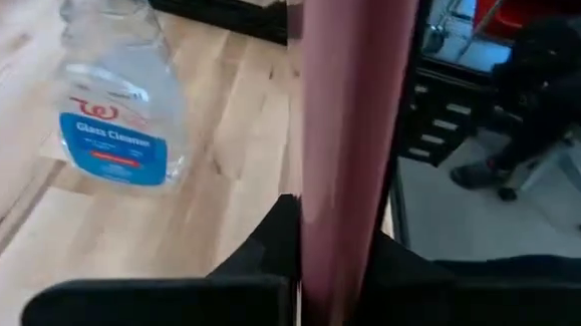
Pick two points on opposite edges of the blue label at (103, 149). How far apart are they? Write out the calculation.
Real size ≈ 9.6 cm
Opposite edges: (63, 138), (166, 168)
Size in the image = √((166 - 63)² + (168 - 138)²) = 107 px
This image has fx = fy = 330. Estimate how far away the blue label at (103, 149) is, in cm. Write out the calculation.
Distance = focal length · real size / size in the image = 330 · 9.6 / 107 = 29.6 cm
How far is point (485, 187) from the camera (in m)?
1.521
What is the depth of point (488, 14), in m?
1.887
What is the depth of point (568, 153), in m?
1.618
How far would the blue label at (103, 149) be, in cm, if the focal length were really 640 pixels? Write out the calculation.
Distance = focal length · real size / size in the image = 640 · 9.6 / 107 = 57.4 cm
